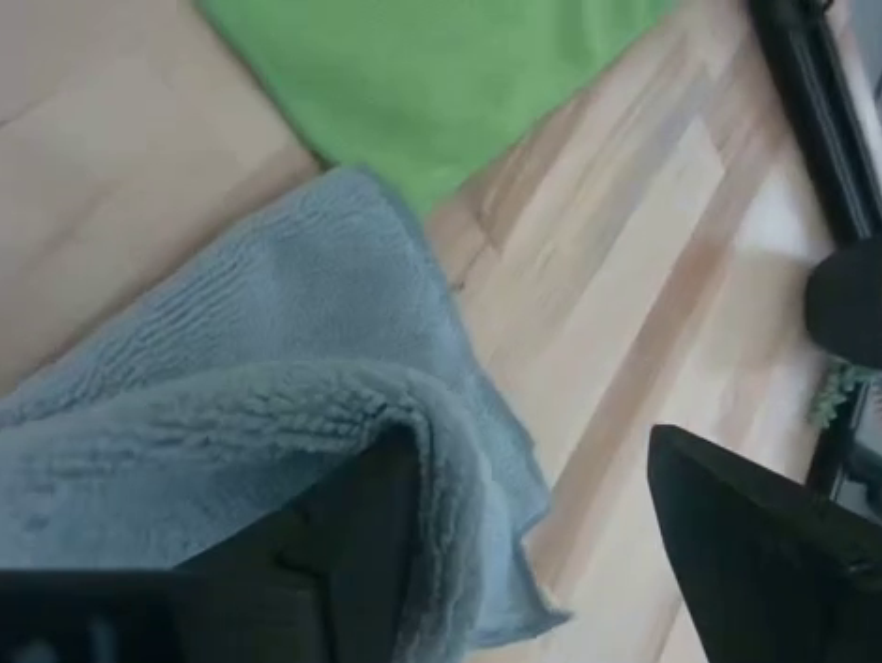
The left/right displacement of the cloth at 291,348 relative to the tool tip is 6.4 centimetres to the left.
For the fingertips to be even with the cloth at 291,348, the arm must advance 6.6 centimetres.
